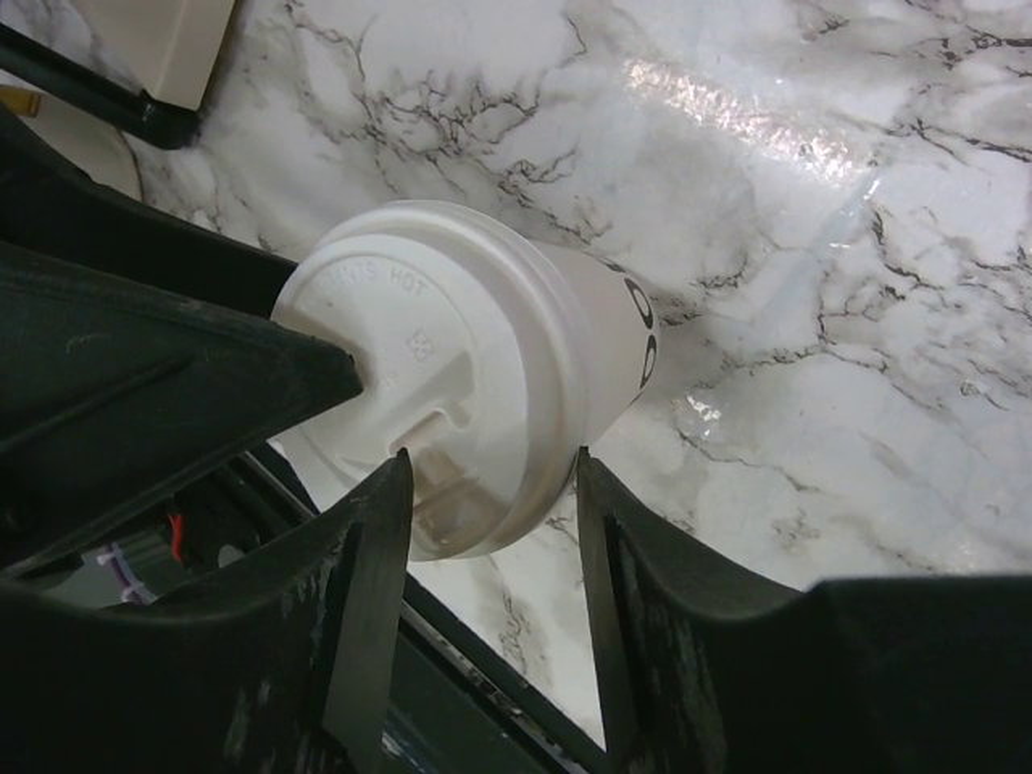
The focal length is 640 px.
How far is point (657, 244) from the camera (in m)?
0.234
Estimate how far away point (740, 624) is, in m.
0.043
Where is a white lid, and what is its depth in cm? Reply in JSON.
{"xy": [445, 313], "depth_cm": 13.7}
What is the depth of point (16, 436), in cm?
12.2
